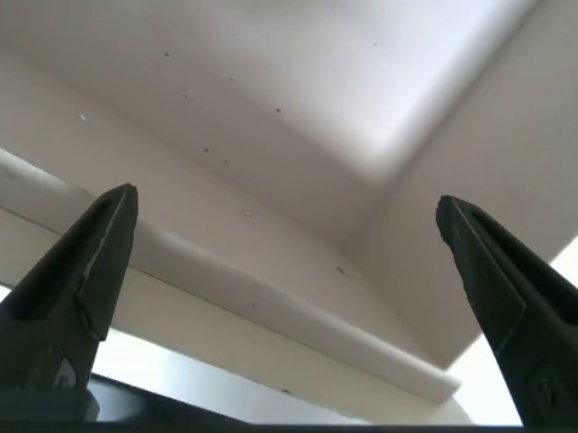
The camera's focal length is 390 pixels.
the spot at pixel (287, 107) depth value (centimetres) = 26.0
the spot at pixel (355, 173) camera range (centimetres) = 29.0
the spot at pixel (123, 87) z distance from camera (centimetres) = 23.0
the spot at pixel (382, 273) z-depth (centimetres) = 26.4
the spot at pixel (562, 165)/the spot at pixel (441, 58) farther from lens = spot at pixel (441, 58)
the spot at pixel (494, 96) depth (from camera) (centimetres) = 25.4
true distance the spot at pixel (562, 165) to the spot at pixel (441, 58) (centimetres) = 11.0
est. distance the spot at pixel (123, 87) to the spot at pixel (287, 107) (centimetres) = 10.3
